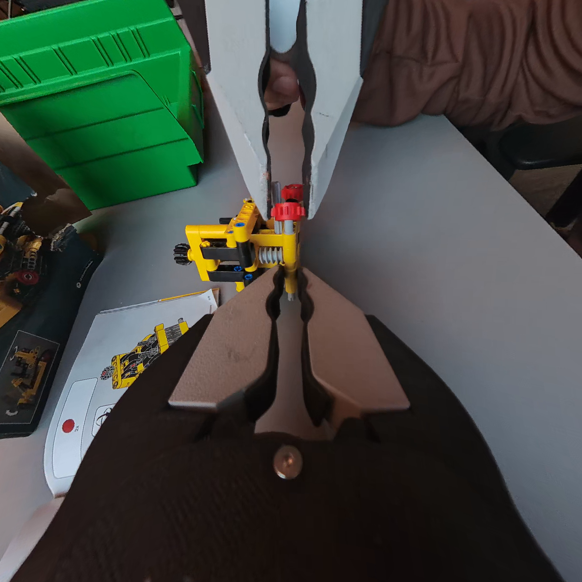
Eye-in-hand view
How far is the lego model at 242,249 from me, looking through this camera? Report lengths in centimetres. 12.5 cm
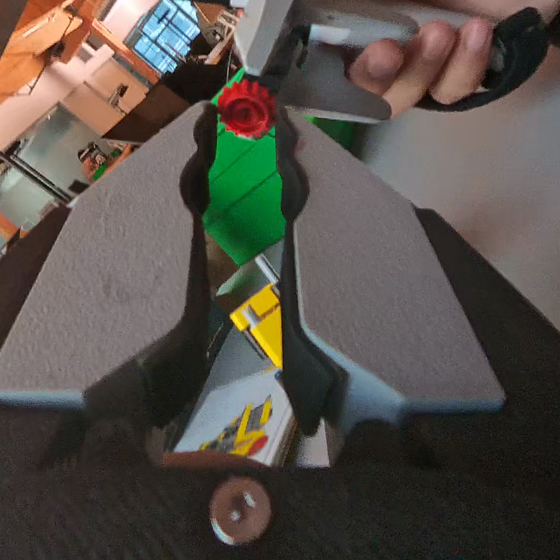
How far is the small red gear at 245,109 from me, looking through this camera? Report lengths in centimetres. 13.2 cm
